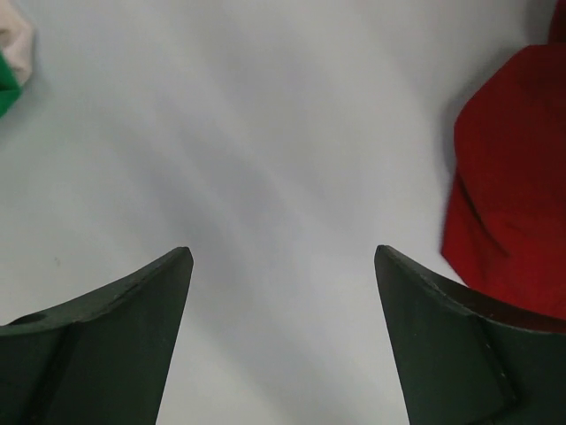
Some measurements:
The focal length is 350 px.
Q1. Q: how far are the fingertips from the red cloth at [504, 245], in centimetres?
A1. 17.3 centimeters.

